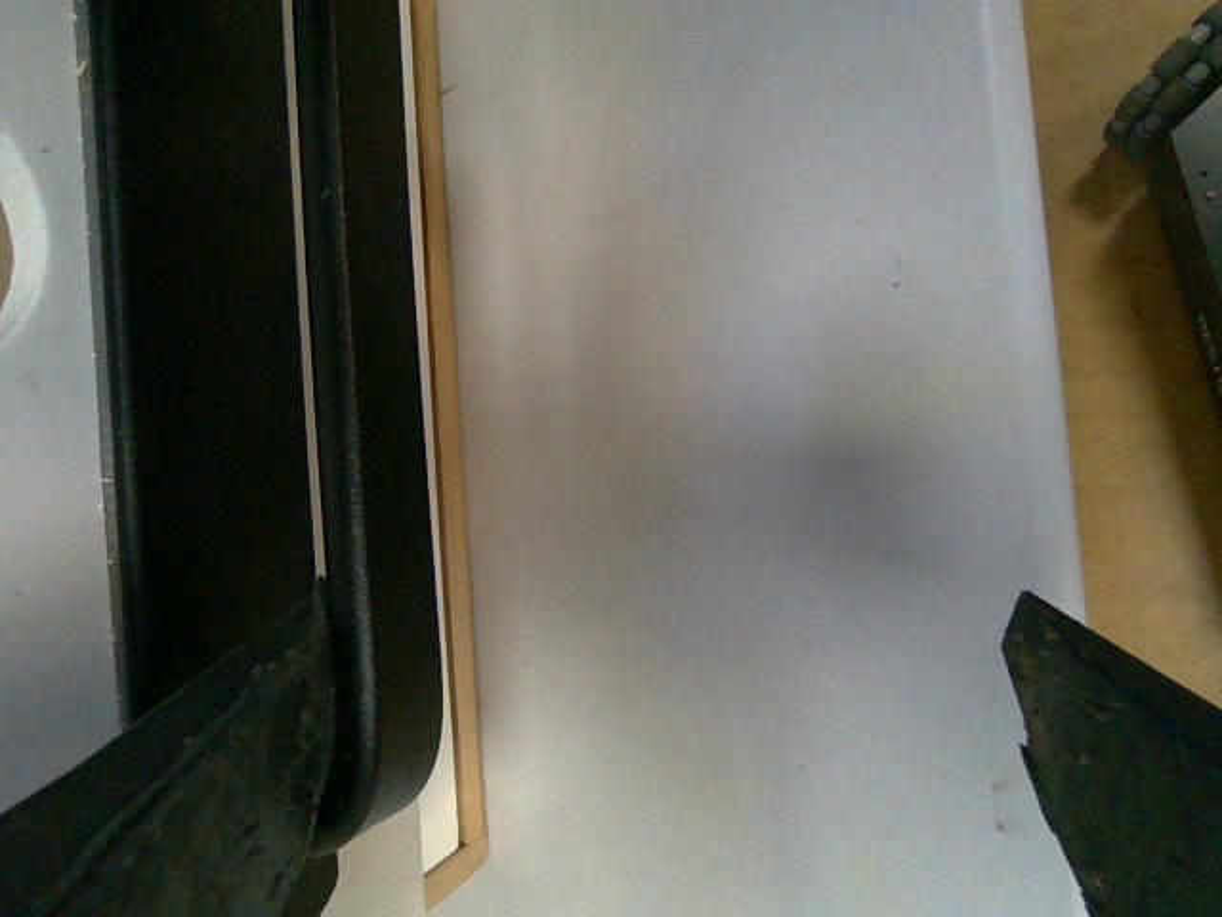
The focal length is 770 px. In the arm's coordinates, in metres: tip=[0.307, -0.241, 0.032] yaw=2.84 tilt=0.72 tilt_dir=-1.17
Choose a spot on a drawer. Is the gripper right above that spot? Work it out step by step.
Drawer: pixel (39, 574)
Spot straight below the gripper: (864, 550)
Gap right in the image ~ -0.070 m
Gap up in the image ~ 0.006 m, after correcting for the viewing angle (in raw pixels, the point is below the landing spot)
Image right, in the arm's axes = (cos(yaw), sin(yaw)) = (cos(2.84), sin(2.84)) = (-0.955, 0.297)
Image up, in the arm's axes = (-sin(yaw), cos(yaw)) = (-0.297, -0.955)
Move = gap right * image right + gap up * image up = -0.070 * (-0.955, 0.297) + 0.006 * (-0.297, -0.955) = (0.065, -0.027) m
New position = tip + move = (0.307, -0.241) + (0.065, -0.027) = (0.372, -0.268) m
Distance to move = sqrt(0.065**2 + (-0.027)**2) = 0.070 m
Lined up (within 0.02 m)? 0.070 >= 0.02, so no
